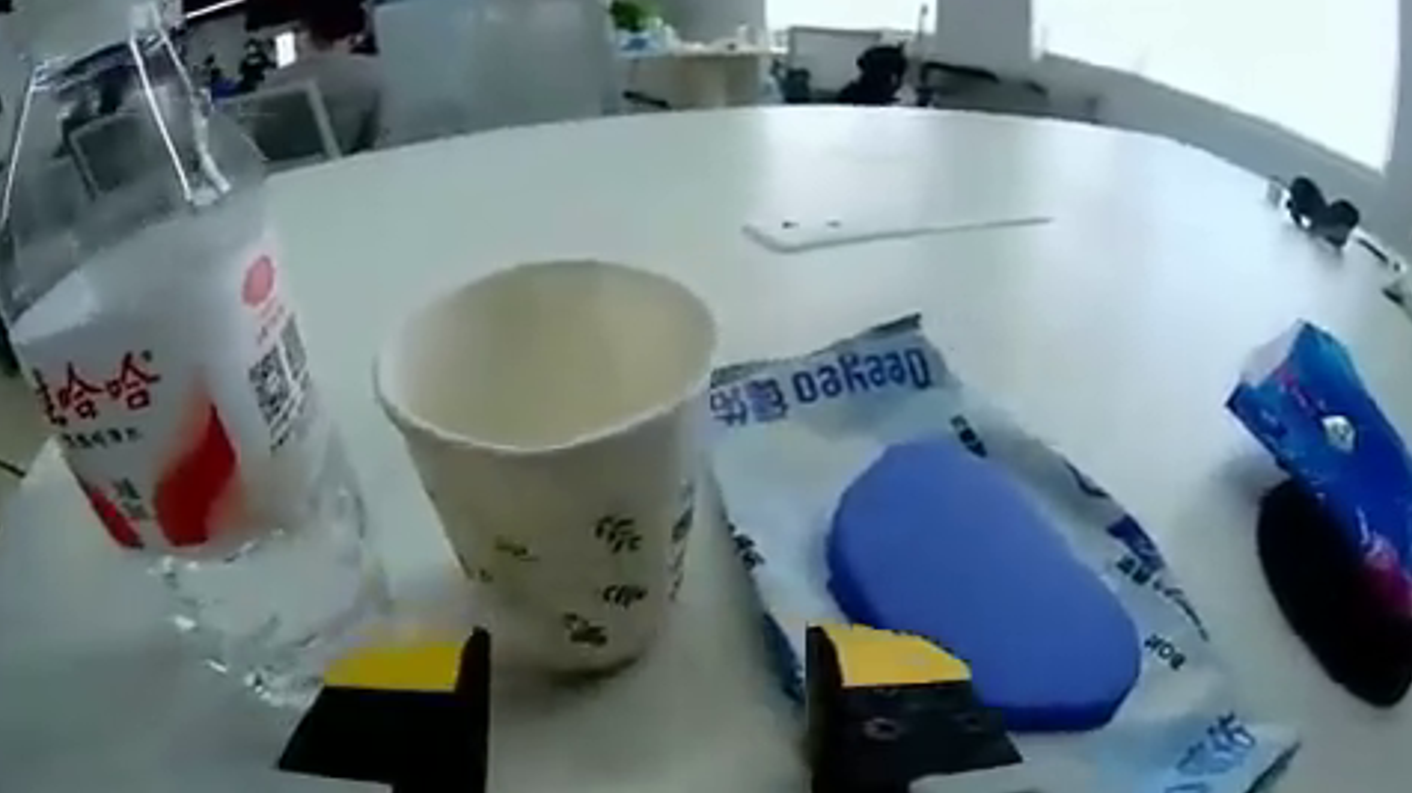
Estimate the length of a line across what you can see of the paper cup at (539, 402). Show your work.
Actual span ≈ 8.4 cm
Endpoints: (511, 624), (557, 261)
Span in the image = √((557 - 511)² + (624 - 261)²) = 366 px
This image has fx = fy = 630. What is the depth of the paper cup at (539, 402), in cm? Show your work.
Distance from the camera = focal length × actual span / span in the image = 630 × 8.4 / 366 = 14.5 cm
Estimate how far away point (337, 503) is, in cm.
12.1
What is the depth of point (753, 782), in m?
0.114
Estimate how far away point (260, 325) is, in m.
0.095
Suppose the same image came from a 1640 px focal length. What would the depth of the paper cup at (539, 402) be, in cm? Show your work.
Distance from the camera = focal length × actual span / span in the image = 1640 × 8.4 / 366 = 37.6 cm
